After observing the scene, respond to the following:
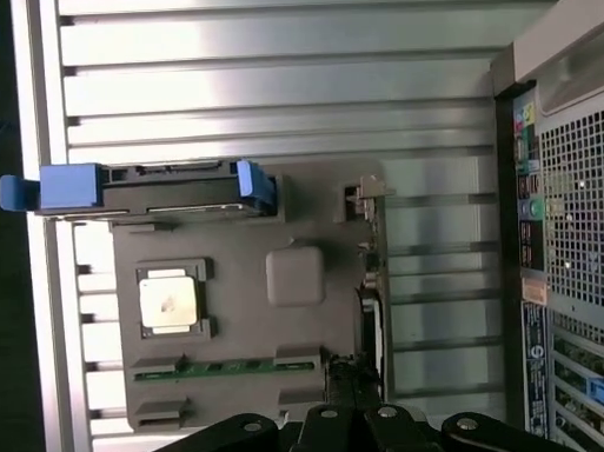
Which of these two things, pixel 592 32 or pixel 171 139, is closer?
pixel 592 32

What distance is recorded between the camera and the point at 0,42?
49.71 inches

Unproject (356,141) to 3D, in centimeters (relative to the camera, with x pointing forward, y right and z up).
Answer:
(37.7, 4.4, 6.8)

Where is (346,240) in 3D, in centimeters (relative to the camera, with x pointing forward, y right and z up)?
(37.3, 3.6, -1.2)

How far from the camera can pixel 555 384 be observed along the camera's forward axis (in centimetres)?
34.7

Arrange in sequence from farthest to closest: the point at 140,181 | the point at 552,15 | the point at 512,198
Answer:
the point at 512,198 > the point at 552,15 > the point at 140,181

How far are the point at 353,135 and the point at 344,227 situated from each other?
0.07 meters

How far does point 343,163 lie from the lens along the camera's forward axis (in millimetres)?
373

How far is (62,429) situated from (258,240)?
0.744 feet

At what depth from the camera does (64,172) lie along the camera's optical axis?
22.3cm

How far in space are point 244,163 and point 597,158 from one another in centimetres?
19.9

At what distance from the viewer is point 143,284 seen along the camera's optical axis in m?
0.36

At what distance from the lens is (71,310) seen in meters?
0.39

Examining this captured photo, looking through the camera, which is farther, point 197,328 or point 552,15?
point 197,328

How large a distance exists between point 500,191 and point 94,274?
13.14 inches

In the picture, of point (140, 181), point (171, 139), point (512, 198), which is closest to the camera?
point (140, 181)

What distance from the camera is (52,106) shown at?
386 mm

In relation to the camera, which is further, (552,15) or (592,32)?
(552,15)

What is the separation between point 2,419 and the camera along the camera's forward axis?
1267 mm

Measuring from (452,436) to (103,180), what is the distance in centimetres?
19.3

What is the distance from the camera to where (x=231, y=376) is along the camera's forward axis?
13.77 inches

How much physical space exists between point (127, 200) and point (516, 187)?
0.931ft

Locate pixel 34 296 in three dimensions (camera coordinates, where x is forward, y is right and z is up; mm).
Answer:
(387, -217, -57)
